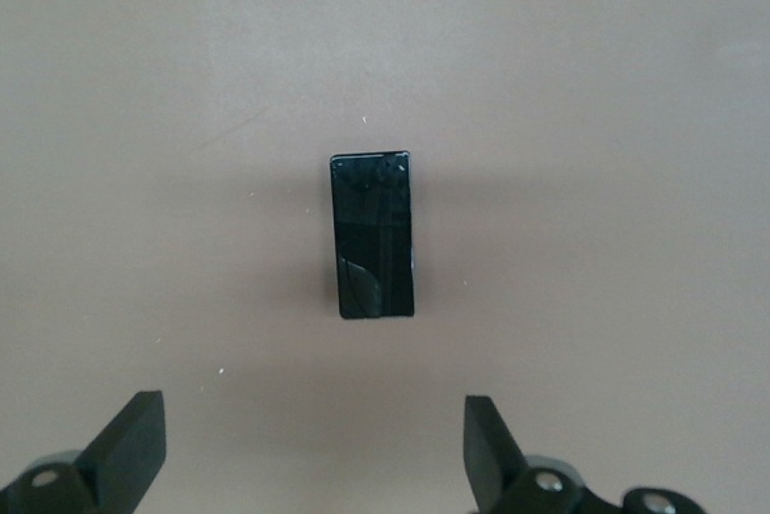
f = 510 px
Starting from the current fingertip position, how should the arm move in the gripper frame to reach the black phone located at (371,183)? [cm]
right 3.0 cm, then up 6.0 cm, then forward 30.0 cm

